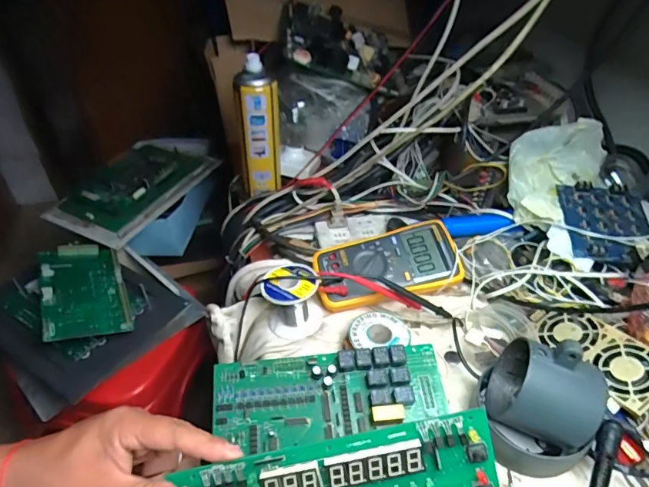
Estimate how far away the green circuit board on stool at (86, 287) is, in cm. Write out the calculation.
Edge pixels: (85, 244), (85, 337)
True size across the view: about 14.9 cm
Size in the image = 337 - 244 = 93 px
Focal length: about 450 px
Depth = focal length * true size / size in the image = 450 * 14.9 / 93 = 72.1 cm
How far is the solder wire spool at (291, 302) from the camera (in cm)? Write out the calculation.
Edge pixels: (292, 263), (292, 341)
True size across the view: about 9.1 cm
Size in the image = 341 - 263 = 78 px
Depth = focal length * true size / size in the image = 450 * 9.1 / 78 = 52.5 cm
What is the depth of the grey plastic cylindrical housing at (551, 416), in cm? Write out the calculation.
Edge pixels: (533, 340), (533, 477)
True size across the view: about 12.4 cm
Size in the image = 477 - 340 = 137 px
Depth = focal length * true size / size in the image = 450 * 12.4 / 137 = 40.7 cm
